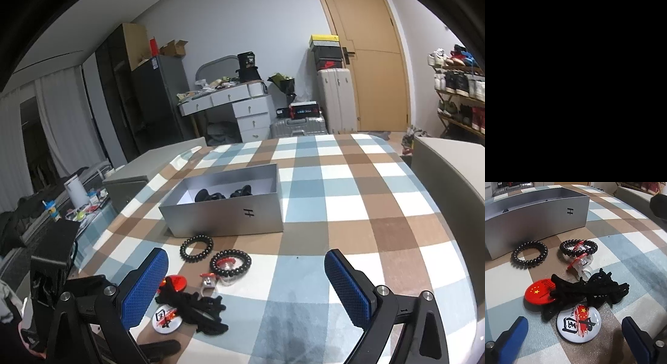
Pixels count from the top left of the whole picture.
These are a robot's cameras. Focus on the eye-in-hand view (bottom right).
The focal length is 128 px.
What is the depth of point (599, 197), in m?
0.397
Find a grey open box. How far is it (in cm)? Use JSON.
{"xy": [533, 216], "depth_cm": 15.5}
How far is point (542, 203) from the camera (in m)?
0.147
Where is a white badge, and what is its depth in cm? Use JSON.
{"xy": [579, 323], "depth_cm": 11.5}
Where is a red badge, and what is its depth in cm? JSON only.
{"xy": [538, 292], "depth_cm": 12.2}
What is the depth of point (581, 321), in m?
0.116
